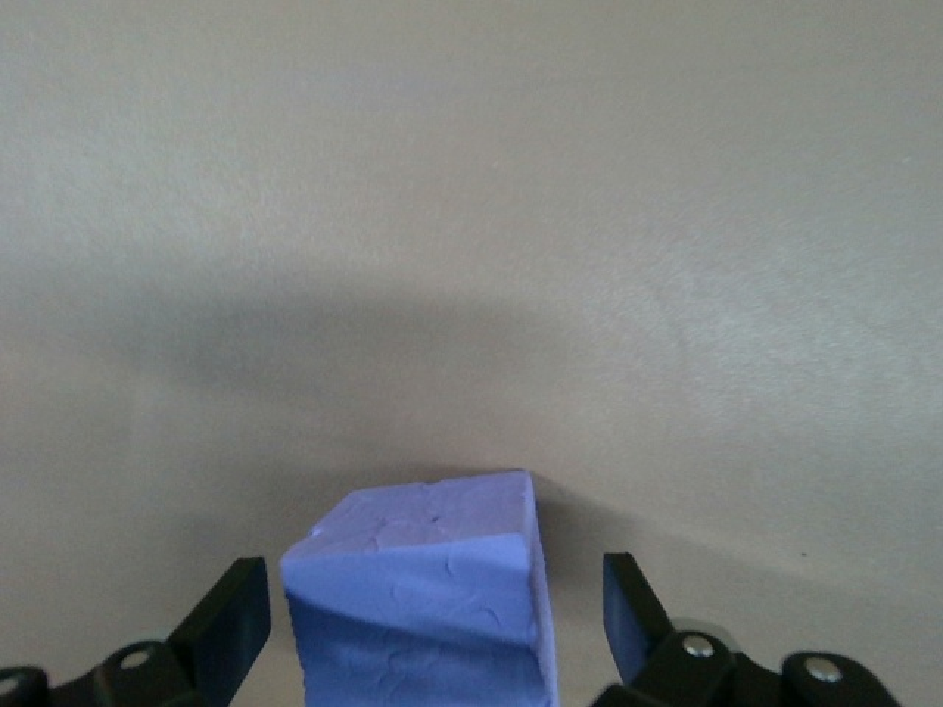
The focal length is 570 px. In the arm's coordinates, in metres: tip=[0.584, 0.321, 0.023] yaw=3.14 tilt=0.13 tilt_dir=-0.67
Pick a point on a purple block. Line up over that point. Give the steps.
Purple block: pixel (417, 582)
Spot straight below the gripper: (437, 563)
Error right in the image ≈ 0.003 m
Error up in the image ≈ 0.011 m (as if seen from straight overhead; perspective puts the point's pixel below the landing spot)
Image right, in the arm's axes = (cos(yaw), sin(yaw)) = (cos(3.14), sin(3.14)) = (-1.000, 0.002)
Image up, in the arm's axes = (-sin(yaw), cos(yaw)) = (-0.002, -1.000)
Move = error right × image right + error up × image up = 0.003 × (-1.000, 0.002) + 0.011 × (-0.002, -1.000) = (-0.003, -0.011) m
Target = tip + move = (0.584, 0.321) + (-0.003, -0.011) = (0.581, 0.310) m
Length of the move = √((-0.003)² + (-0.011)²) = 0.011 m
Already lined up (within 0.02 m)? 0.011 < 0.02, so yes
